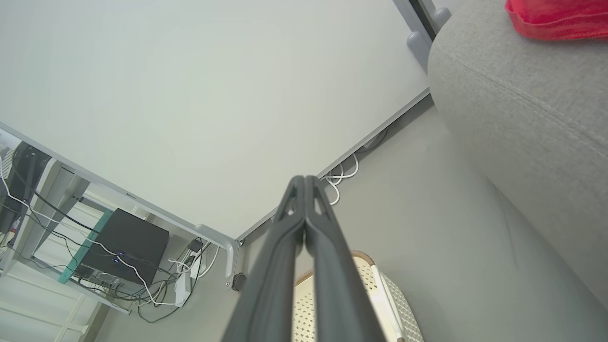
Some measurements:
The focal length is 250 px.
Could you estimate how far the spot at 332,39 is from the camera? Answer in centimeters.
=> Around 59.6 cm.
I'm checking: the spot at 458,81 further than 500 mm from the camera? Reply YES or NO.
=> NO.
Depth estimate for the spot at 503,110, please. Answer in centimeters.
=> Around 22.9 cm.
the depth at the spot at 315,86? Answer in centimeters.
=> Around 66.1 cm.
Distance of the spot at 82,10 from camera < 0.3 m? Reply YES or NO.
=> NO.
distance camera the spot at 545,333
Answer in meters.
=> Around 0.328 m.
